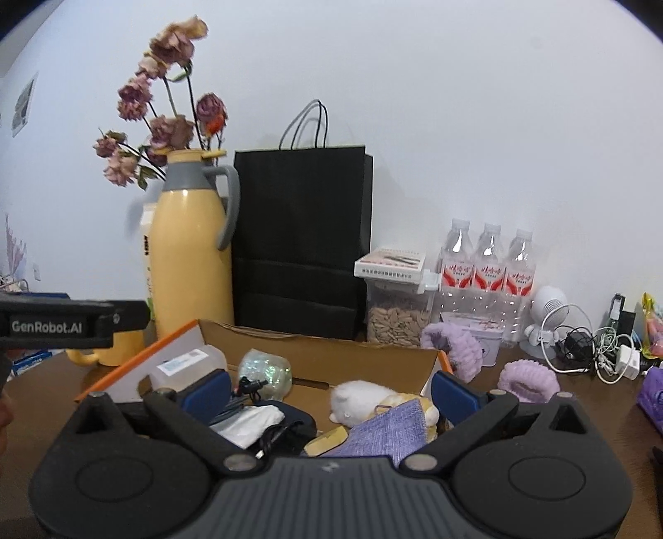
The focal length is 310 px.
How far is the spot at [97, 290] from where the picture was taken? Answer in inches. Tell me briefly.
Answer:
Somewhere near 33.8 inches.
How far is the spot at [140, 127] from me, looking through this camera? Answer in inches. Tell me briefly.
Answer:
It's 25.5 inches away.
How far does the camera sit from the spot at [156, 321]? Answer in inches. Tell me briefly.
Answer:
Somewhere near 17.7 inches.
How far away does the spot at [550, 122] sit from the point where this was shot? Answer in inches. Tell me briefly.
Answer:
It's 16.4 inches away.
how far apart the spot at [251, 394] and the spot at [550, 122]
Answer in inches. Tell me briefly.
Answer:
That's roughly 27.1 inches.
